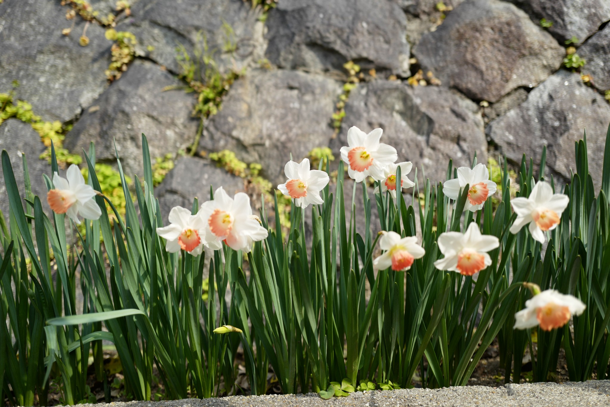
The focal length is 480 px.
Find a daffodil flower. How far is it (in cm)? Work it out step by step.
Pixel: (548, 310)
Edge pixels: (515, 318), (582, 303)
Span in the image = √((582 - 515)² + (318 - 303)²) = 69 px
Physical span ≈ 8.8 cm
Depth = focal length · physical span / span in the image = 480 · 8.8 / 69 = 61.2 cm
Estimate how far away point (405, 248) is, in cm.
67.5
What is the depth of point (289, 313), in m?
0.784
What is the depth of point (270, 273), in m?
0.793
